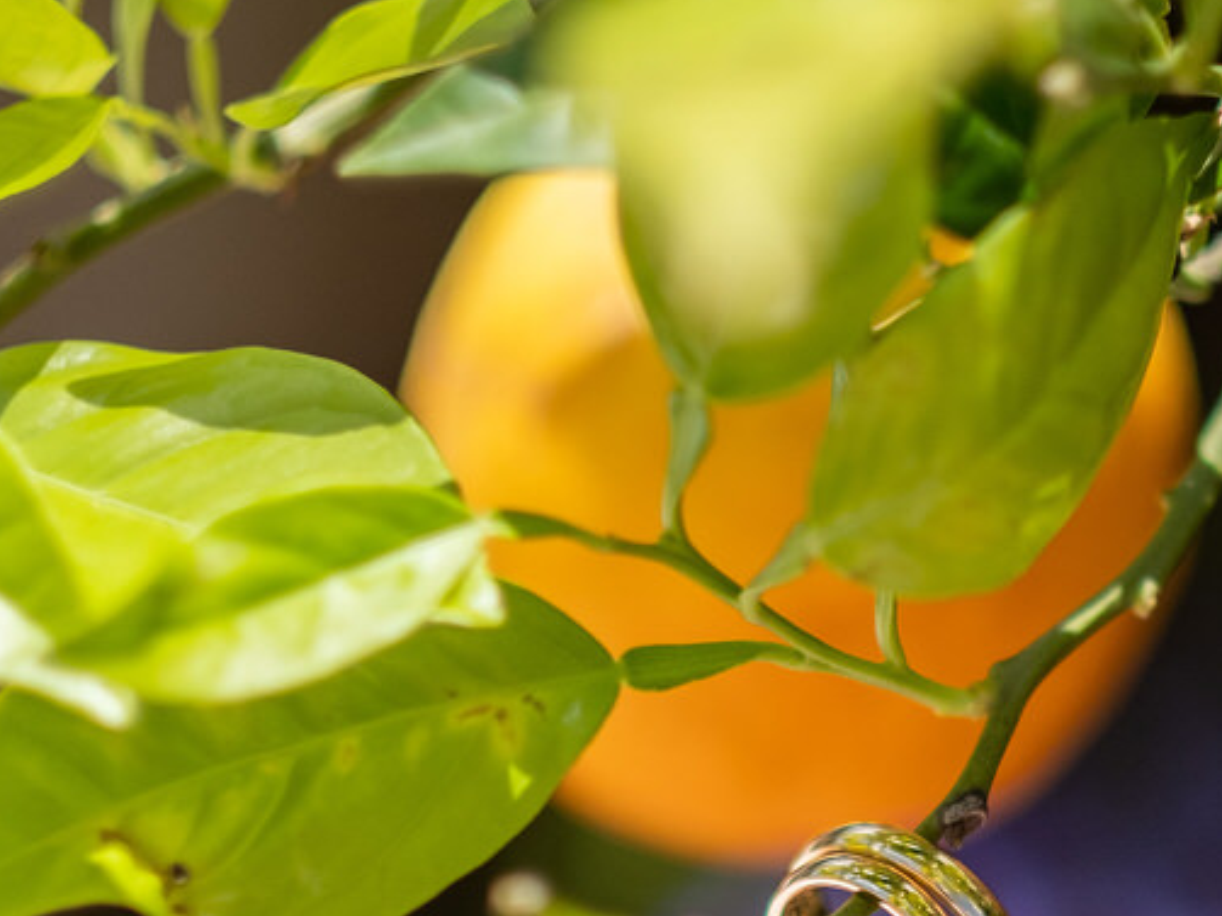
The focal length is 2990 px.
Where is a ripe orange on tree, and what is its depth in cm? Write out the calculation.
Pixel: (593, 465)
Opposite edges: (419, 324), (1055, 766)
Size in pixels = √((1055 - 419)² + (766 - 324)²) = 775 px
Real size ≈ 8.4 cm
Distance from the camera = focal length · real size / size in pixels = 2990 · 8.4 / 775 = 32.4 cm
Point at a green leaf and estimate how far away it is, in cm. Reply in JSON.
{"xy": [246, 803], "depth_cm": 21.6}
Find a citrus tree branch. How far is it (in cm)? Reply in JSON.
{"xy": [1147, 557], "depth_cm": 24.6}
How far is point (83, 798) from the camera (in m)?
0.211
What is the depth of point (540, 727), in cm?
21.7
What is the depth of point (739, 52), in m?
0.141
